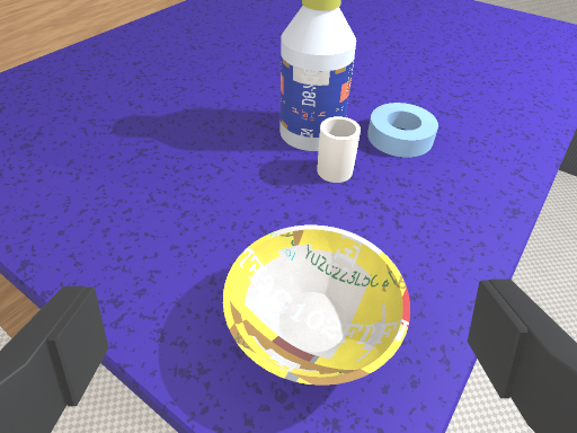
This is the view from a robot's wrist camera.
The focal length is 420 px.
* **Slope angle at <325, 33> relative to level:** 55 degrees
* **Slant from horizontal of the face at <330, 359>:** 42 degrees
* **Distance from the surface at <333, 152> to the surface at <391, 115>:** 10 centimeters
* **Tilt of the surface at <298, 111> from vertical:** 0 degrees
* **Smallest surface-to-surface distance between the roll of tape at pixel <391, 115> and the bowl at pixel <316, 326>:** 14 centimeters
